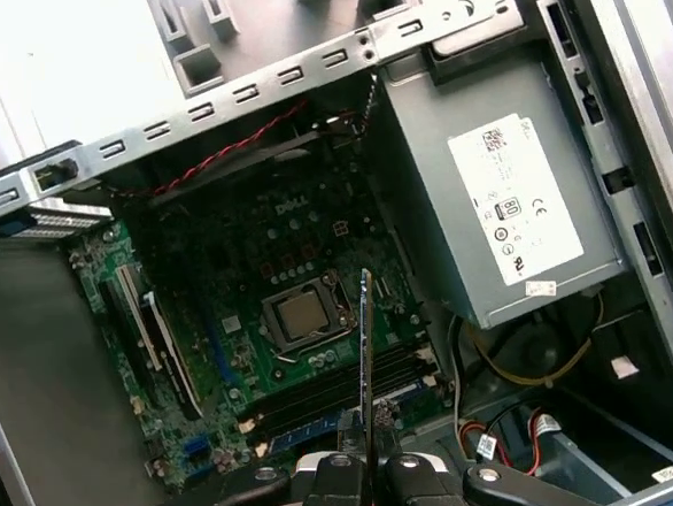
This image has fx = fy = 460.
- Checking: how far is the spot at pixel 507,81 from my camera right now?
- 9 inches
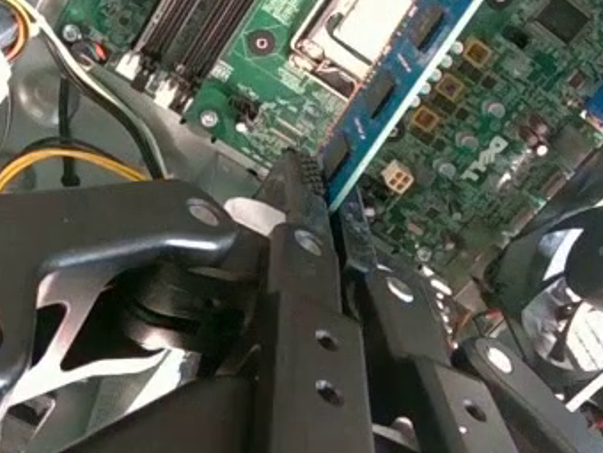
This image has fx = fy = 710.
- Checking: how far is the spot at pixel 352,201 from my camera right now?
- 6 inches
